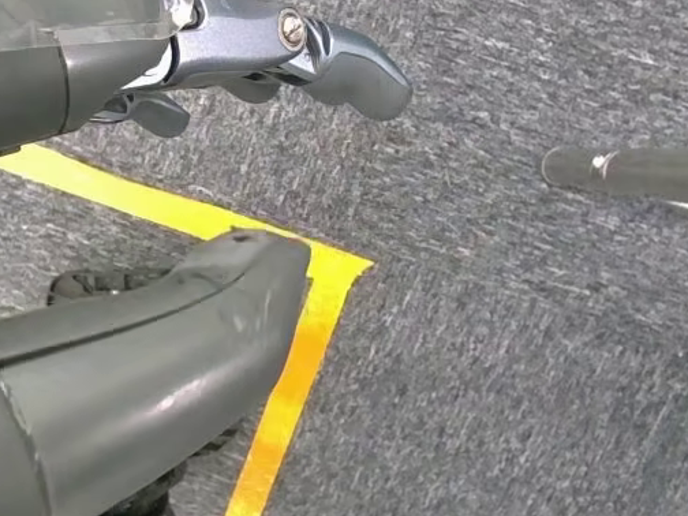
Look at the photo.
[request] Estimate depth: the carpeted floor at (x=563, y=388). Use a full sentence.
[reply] From the viewpoint of this photo, the carpeted floor at (x=563, y=388) is 49.3cm away.
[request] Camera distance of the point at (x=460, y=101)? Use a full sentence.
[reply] The point at (x=460, y=101) appears at a camera distance of 43.2cm.
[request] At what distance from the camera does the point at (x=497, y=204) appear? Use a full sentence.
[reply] From where the picture was taken, the point at (x=497, y=204) is about 45.3cm away.
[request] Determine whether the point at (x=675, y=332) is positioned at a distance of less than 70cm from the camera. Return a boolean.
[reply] True
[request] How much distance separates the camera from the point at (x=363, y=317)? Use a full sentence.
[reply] The distance between the camera and the point at (x=363, y=317) comes out to 47.9cm.
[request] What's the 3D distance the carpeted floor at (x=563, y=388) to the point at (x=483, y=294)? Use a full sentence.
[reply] distance from the carpeted floor at (x=563, y=388) to the point at (x=483, y=294) is roughly 10.0cm
